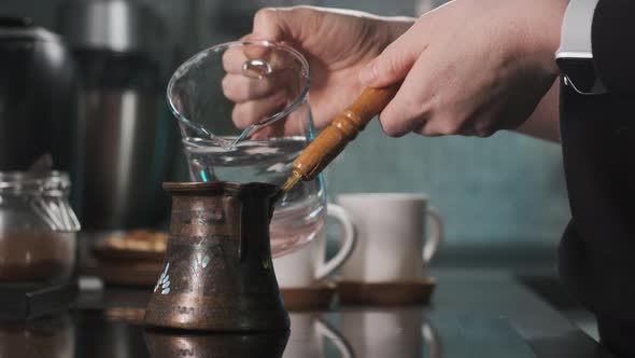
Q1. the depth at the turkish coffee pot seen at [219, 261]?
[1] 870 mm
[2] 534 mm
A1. [1] 870 mm

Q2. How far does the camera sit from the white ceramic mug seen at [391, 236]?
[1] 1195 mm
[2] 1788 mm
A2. [1] 1195 mm

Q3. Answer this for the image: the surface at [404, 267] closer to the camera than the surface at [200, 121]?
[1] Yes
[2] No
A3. [2] No

